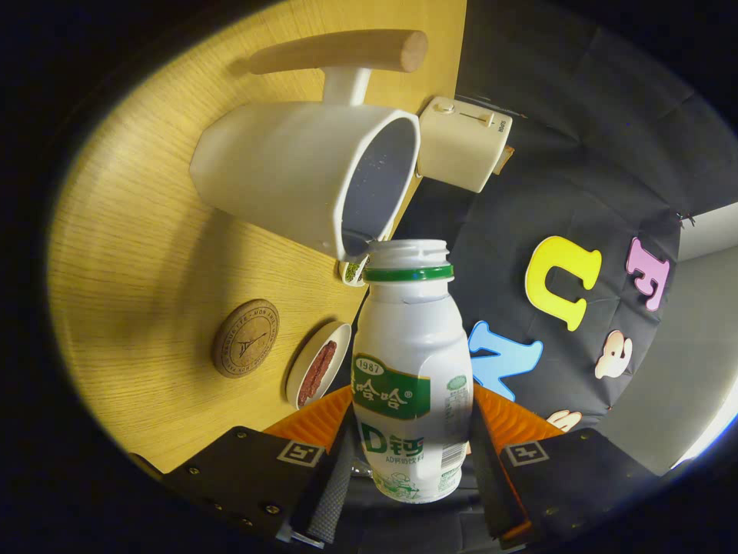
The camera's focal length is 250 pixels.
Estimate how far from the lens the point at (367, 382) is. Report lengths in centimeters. Approx. 9.5 centimeters
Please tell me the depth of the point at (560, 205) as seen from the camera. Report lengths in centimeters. Approx. 59.6 centimeters
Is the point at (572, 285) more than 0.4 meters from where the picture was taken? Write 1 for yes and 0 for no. 1
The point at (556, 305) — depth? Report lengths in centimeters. Approx. 61.6 centimeters
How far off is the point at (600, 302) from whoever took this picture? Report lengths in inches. Approx. 22.5 inches
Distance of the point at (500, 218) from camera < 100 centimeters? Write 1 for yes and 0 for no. 1
